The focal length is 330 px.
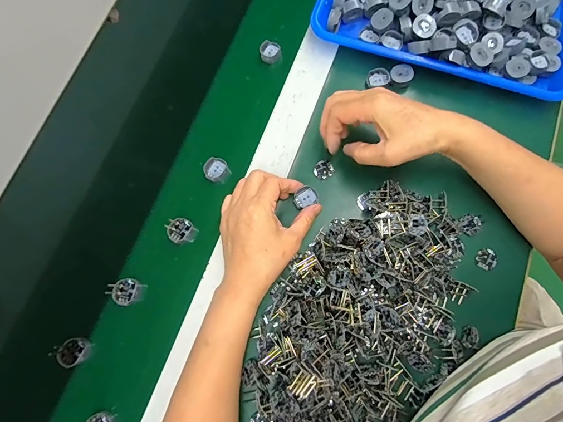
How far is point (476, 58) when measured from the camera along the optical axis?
365mm

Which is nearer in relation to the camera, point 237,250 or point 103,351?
point 237,250

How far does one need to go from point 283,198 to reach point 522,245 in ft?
0.922

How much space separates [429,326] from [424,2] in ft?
1.265

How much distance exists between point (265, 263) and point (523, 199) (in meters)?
0.271

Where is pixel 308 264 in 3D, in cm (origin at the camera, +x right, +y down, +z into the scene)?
(3.0, 5.7, 35.0)

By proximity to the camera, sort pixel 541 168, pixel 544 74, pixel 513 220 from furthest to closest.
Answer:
pixel 544 74, pixel 513 220, pixel 541 168

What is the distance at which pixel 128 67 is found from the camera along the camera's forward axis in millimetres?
790

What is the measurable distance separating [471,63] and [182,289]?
0.481 meters

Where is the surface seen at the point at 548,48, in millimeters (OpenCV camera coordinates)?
(336, -205, 380)

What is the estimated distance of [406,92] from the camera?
41.2cm

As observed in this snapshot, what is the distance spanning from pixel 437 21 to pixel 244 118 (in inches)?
10.49

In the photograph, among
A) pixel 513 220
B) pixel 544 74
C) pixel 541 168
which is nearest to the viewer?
pixel 541 168

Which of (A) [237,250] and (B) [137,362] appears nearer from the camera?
(A) [237,250]

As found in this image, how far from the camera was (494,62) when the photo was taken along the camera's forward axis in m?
0.381

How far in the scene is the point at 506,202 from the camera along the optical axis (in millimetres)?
332

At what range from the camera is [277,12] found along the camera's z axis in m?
0.479

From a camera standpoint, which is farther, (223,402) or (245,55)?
(245,55)

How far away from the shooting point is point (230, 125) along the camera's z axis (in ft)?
1.425

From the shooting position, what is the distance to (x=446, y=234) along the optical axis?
364 millimetres

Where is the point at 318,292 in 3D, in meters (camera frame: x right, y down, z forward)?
(0.039, 0.084, 0.335)

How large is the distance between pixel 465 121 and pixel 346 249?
0.174m

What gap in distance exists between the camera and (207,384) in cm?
30.1
